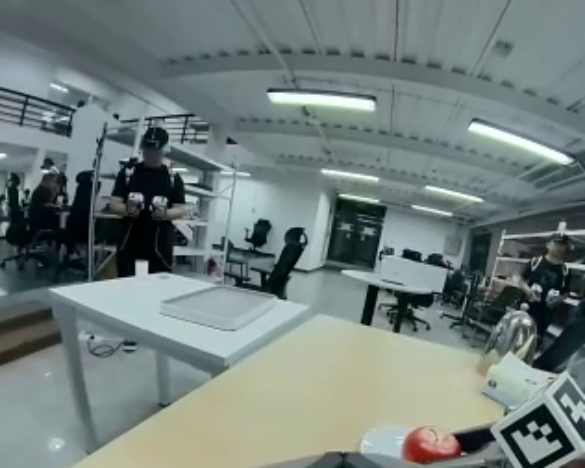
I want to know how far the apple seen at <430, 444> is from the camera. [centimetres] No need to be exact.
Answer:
~24 cm
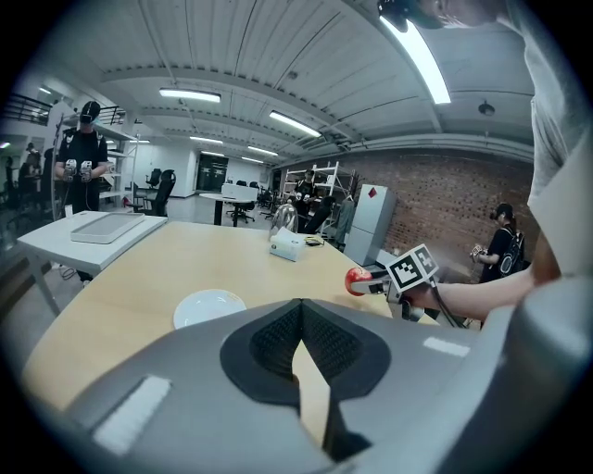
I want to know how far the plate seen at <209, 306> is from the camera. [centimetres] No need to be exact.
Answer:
~26 cm
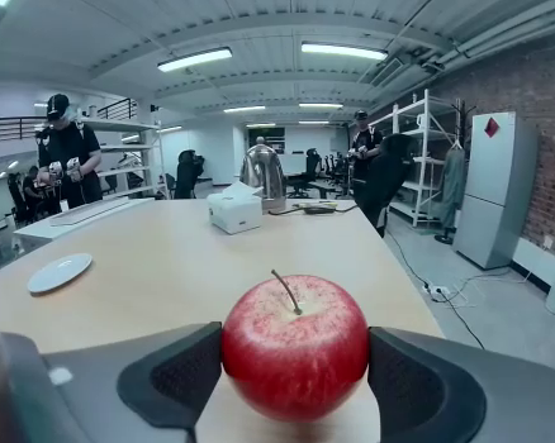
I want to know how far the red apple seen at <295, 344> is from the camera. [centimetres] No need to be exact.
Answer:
~6 cm
